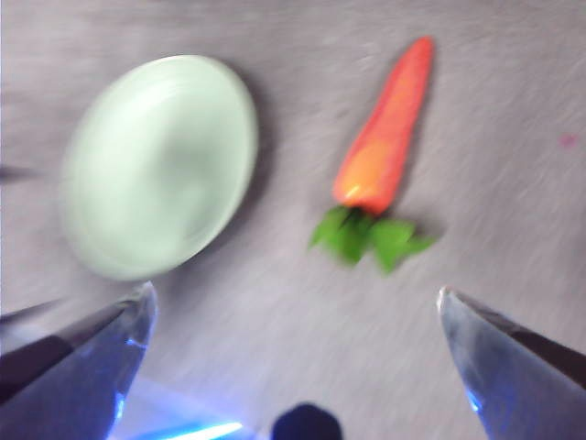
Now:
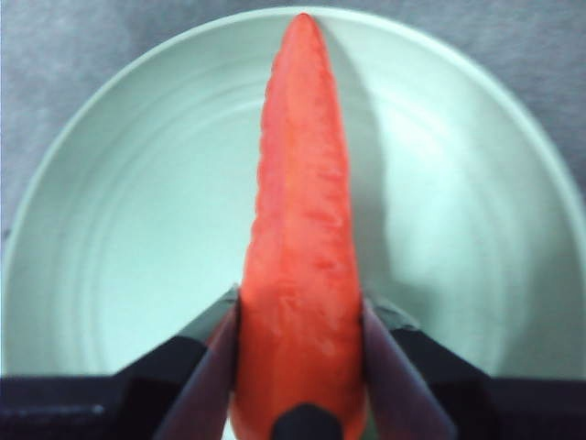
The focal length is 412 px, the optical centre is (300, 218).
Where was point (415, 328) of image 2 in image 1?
on the gripper
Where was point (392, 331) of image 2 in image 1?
on the gripper
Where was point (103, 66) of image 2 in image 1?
[89, 102]
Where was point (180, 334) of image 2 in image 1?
on the gripper
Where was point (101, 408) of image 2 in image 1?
on the gripper
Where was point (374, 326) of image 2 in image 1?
on the gripper
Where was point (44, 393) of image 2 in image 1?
on the gripper
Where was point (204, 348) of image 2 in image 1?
on the gripper
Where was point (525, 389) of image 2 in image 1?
on the gripper
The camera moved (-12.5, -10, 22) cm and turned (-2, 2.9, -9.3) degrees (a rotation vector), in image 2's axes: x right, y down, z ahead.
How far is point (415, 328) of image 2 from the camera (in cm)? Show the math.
Same point in image 1: it moves with the camera, so can't triangulate
Depth: about 10.6 cm
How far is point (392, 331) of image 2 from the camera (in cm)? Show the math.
Same point in image 1: it moves with the camera, so can't triangulate
Depth: about 10.0 cm
